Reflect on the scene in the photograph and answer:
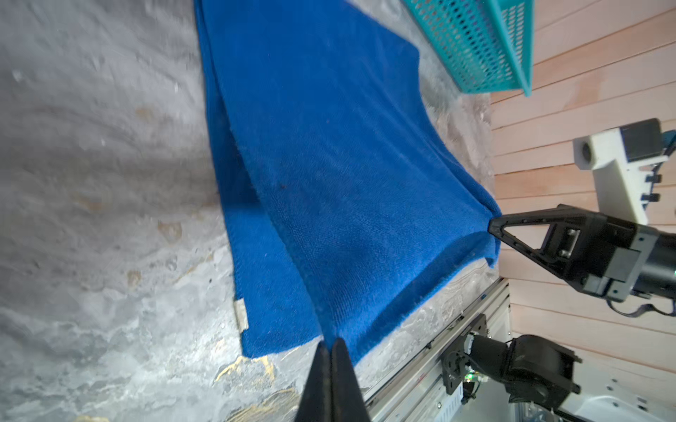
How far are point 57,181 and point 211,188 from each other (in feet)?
0.258

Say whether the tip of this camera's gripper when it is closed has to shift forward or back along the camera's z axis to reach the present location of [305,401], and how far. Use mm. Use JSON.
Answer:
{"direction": "back", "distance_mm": 29}

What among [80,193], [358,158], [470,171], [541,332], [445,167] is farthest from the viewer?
[541,332]

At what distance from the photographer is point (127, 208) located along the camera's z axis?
5.89 inches

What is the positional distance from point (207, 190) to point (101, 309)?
91mm

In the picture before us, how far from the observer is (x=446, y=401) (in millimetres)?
413

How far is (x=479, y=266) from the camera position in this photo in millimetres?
536

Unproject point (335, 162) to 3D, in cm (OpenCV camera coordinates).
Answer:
(0.4, -4.6, 21.4)

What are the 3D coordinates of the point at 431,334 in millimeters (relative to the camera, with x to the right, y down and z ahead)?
(166, 182, 392)

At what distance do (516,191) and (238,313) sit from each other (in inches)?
29.63

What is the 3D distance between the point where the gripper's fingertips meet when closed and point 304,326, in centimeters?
14.3

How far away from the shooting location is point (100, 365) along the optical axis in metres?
0.140

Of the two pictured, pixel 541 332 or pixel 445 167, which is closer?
pixel 445 167

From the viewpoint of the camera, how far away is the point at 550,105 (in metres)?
0.579

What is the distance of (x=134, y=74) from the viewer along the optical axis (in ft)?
0.501

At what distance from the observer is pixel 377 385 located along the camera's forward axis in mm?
308

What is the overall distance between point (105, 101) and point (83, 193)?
0.054 m

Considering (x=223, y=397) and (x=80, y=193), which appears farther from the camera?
(x=223, y=397)

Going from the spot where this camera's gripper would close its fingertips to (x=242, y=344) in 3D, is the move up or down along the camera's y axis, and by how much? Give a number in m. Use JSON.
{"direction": "down", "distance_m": 0.046}

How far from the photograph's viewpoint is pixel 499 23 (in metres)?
0.321

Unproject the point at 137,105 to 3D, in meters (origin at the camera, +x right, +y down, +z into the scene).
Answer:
(-0.126, -0.068, 0.154)

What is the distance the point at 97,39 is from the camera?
14.2 centimetres

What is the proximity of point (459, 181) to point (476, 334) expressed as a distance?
34.4 centimetres

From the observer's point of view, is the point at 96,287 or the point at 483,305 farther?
the point at 483,305

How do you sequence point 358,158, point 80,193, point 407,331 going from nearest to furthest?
1. point 80,193
2. point 358,158
3. point 407,331

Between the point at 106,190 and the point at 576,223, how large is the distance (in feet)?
1.270

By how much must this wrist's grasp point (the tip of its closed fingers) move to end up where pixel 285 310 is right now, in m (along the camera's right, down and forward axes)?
(-0.041, 0.028, 0.122)
